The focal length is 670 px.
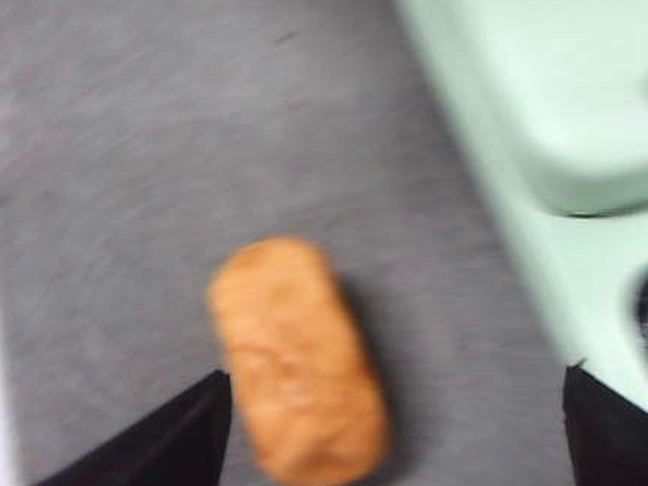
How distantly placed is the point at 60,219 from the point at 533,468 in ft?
0.745

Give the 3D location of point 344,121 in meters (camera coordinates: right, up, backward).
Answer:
(0.010, 0.061, -0.336)

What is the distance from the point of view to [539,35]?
25.0 cm

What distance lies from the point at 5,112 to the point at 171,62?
79 millimetres

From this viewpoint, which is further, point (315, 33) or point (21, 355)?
point (315, 33)

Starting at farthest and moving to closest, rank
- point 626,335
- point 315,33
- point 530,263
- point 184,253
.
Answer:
1. point 315,33
2. point 184,253
3. point 530,263
4. point 626,335

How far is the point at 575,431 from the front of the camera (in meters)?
0.110

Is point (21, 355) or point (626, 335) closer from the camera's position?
point (626, 335)

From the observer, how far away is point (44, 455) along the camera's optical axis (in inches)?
10.58

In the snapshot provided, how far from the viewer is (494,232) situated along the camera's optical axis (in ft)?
1.024

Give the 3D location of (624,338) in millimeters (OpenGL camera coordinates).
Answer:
(107, -34, -233)

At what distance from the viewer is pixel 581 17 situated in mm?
253

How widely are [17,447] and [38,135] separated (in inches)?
5.51

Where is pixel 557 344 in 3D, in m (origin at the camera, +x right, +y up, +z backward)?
(0.090, -0.039, -0.254)

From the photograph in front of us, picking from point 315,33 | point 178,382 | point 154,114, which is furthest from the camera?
point 315,33

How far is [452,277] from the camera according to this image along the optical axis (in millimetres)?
302

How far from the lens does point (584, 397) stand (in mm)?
106

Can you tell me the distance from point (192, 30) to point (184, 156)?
7.6cm

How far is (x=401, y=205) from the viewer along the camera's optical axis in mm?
317

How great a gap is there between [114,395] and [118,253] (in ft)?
0.201

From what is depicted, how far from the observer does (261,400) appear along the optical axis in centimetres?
23.8

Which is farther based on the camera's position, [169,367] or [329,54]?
[329,54]

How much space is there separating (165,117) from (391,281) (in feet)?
0.444
